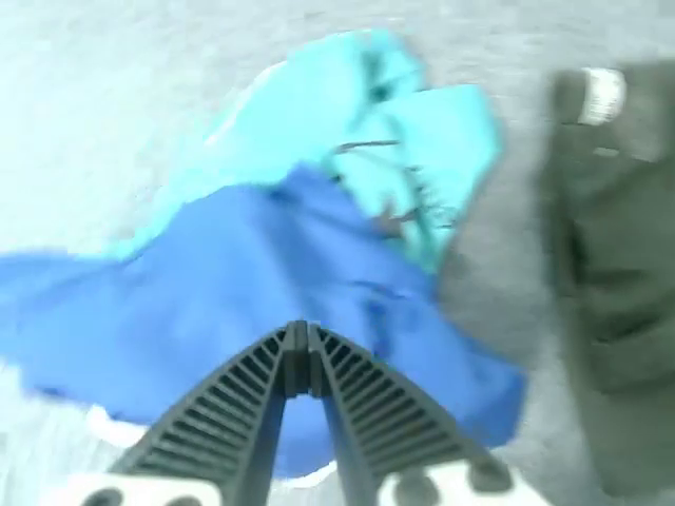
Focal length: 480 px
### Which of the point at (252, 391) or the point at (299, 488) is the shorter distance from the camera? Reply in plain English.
Looking at the point at (252, 391) and the point at (299, 488), what sits nearer the lens is the point at (252, 391).

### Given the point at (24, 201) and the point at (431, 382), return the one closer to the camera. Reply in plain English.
The nearer to the camera, of the point at (24, 201) and the point at (431, 382), is the point at (431, 382).

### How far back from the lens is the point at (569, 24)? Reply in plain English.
The camera's distance to the point at (569, 24) comes out to 288 millimetres.

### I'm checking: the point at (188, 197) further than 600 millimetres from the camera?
No.

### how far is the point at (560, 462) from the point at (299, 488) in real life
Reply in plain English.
The Euclidean distance from the point at (299, 488) to the point at (560, 462) measures 145 millimetres.

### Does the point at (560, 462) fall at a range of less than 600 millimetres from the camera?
Yes.

